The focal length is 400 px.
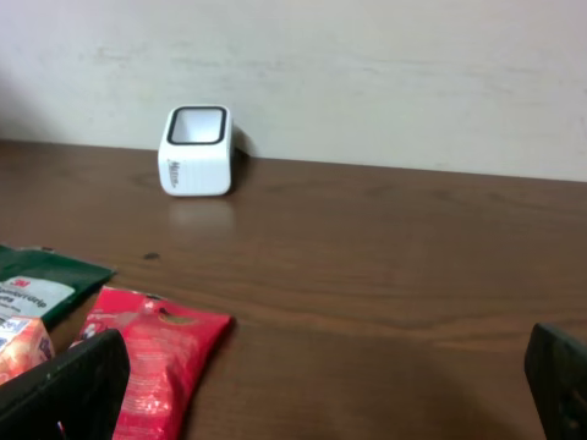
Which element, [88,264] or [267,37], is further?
[267,37]

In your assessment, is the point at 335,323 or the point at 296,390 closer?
the point at 296,390

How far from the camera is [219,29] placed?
55.1cm

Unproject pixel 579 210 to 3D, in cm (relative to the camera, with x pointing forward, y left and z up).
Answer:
(47.7, -36.4, 1.2)

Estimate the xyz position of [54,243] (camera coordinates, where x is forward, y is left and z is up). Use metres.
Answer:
(0.434, 0.251, -0.025)

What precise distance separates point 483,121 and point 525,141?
0.067 m

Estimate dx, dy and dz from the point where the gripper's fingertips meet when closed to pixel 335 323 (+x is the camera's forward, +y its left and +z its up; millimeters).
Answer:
(233, -29, -51)

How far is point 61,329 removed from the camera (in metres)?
0.327

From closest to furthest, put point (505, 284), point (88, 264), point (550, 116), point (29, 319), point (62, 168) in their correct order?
point (29, 319), point (505, 284), point (88, 264), point (550, 116), point (62, 168)

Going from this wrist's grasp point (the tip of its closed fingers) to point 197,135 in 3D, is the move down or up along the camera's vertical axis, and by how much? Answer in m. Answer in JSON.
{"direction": "up", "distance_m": 0.145}

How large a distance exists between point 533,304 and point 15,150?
765 mm

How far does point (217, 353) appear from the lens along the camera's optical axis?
30.4 cm

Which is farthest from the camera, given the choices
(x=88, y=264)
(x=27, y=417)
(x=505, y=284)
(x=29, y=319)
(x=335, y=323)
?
(x=88, y=264)

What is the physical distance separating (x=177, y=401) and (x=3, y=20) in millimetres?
649

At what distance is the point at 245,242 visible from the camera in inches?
16.94

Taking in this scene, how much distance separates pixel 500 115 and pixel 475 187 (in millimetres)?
106

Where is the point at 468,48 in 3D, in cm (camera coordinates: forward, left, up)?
(49.7, -22.9, 22.3)

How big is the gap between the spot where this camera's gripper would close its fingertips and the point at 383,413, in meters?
0.194

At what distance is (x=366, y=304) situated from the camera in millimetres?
346

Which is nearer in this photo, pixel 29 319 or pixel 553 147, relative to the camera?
pixel 29 319

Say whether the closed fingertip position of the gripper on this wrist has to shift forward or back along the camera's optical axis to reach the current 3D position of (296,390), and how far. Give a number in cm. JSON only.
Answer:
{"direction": "forward", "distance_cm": 18.0}

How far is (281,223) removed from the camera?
464 millimetres

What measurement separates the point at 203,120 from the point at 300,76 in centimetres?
14.8

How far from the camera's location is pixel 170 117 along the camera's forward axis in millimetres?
540

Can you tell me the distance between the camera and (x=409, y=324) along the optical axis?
32.4cm

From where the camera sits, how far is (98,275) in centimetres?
37.7

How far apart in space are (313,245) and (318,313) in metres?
0.102
